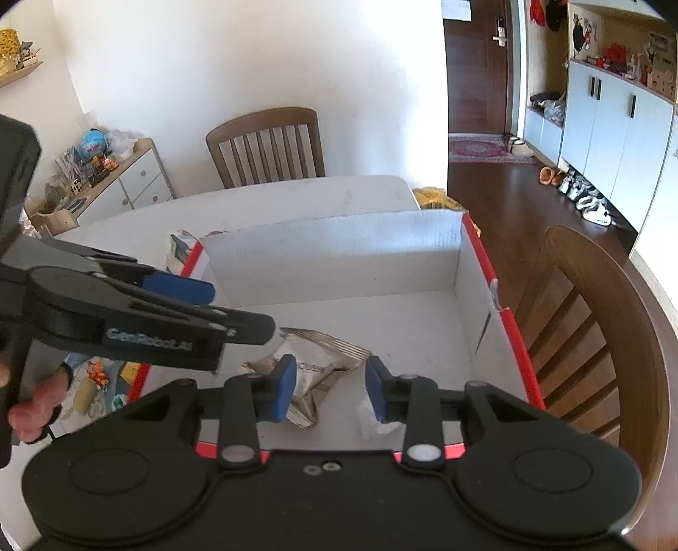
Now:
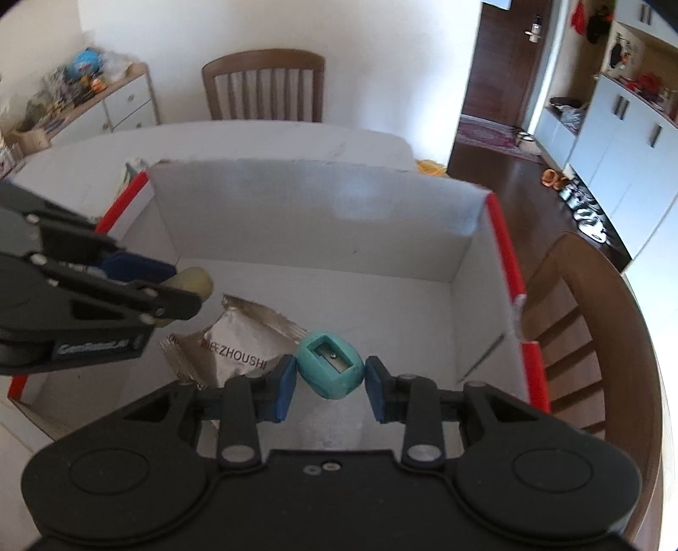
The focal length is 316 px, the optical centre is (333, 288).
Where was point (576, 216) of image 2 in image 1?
[579, 206]
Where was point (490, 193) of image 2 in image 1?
[464, 213]
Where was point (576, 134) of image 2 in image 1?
[562, 126]
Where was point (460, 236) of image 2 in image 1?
[451, 251]
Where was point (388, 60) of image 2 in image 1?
[373, 101]
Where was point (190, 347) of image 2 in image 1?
[263, 366]
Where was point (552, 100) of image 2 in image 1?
[532, 98]
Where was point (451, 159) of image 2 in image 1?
[450, 181]
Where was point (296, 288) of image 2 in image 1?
[334, 315]
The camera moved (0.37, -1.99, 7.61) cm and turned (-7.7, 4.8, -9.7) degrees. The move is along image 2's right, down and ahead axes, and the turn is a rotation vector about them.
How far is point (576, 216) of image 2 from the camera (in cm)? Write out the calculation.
In image 1: (579, 206)
Lens distortion: too large to triangulate
Depth: about 156.2 cm
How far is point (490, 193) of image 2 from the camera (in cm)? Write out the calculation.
In image 1: (464, 213)
Lens distortion: too large to triangulate
Depth: about 19.9 cm
